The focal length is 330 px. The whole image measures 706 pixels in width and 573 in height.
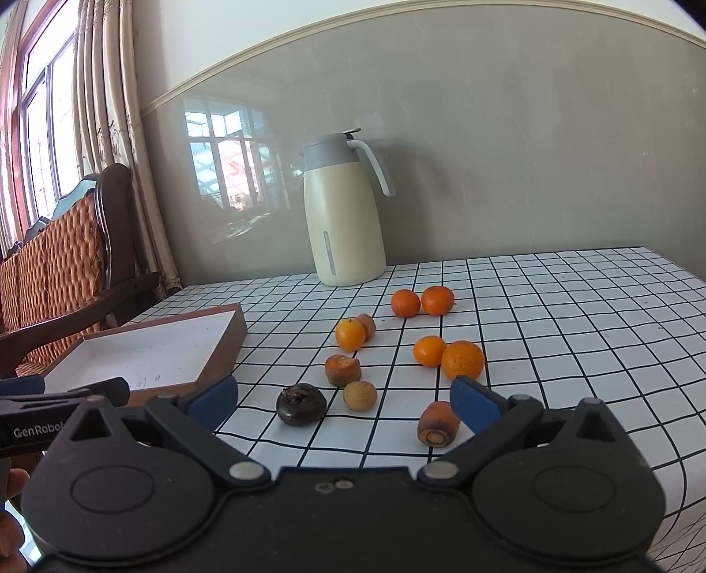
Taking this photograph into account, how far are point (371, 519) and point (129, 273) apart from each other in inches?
37.51

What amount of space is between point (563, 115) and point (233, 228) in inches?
31.97

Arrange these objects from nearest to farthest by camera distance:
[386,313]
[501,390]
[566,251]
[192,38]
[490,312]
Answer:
1. [501,390]
2. [490,312]
3. [386,313]
4. [566,251]
5. [192,38]

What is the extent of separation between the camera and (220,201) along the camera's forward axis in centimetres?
77.4

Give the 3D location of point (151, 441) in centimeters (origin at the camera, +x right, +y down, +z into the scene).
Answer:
(-5.6, 4.0, 7.6)

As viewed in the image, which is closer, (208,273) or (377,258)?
(377,258)

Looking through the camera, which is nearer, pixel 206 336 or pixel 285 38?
pixel 206 336

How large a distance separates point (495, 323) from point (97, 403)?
15.41 inches

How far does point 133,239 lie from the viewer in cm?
80.0

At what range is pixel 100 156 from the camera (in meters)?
0.739

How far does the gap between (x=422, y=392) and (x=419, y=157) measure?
500mm

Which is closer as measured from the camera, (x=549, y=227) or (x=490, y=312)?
(x=490, y=312)

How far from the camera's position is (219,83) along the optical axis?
2.145ft

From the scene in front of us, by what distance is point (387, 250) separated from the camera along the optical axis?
2.291 ft

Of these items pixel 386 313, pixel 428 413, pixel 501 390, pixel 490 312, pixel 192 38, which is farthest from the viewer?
pixel 192 38

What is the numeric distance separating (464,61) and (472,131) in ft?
0.513

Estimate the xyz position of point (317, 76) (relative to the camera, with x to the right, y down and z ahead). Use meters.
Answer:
(-0.063, -0.488, 0.596)

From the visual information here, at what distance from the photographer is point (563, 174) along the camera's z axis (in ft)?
1.737

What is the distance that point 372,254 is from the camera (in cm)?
59.1

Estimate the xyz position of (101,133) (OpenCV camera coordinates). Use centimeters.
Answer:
(-74.6, -50.7, 70.0)

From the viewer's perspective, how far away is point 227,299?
0.665 metres

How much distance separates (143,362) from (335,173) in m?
0.439

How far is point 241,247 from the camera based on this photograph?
80.5cm
